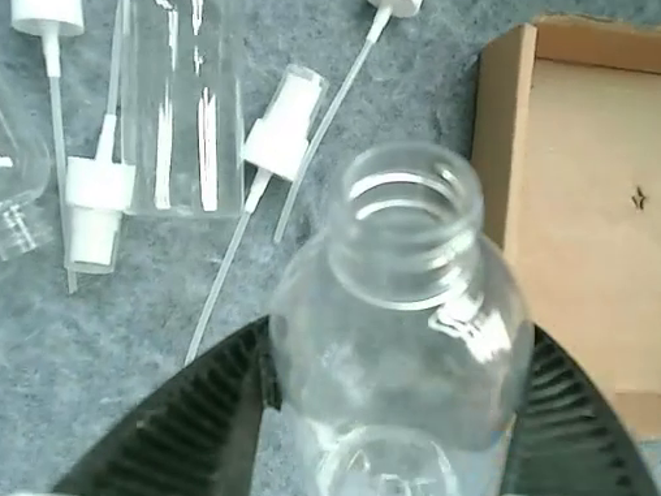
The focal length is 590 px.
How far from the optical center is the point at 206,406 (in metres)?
0.10

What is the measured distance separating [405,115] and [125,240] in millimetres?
125

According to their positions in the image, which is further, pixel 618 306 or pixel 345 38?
pixel 618 306

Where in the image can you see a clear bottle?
(409, 249)

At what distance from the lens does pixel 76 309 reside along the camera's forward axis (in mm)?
231

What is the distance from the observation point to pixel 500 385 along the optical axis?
10.6cm

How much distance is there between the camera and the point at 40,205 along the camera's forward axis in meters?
0.22

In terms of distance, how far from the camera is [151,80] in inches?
8.96

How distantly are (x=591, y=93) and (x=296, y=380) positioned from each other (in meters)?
0.21

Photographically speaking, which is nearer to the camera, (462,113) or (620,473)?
(620,473)

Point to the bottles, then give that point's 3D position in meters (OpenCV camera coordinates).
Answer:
[182,67], at (-0.058, -0.071, 0.229)

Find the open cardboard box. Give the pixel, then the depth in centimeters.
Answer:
[636, 224], 26.7 centimeters

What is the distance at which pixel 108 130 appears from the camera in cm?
22.1

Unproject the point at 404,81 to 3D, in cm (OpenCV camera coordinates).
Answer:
(3.1, -7.1, 24.5)

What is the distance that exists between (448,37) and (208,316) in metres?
0.15

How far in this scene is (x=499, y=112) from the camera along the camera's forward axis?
0.23 m

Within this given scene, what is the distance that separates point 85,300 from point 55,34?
100 mm

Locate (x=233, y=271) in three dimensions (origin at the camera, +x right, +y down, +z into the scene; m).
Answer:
(-0.040, 0.010, 0.241)

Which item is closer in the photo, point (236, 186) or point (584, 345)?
point (236, 186)

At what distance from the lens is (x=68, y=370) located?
9.17 inches
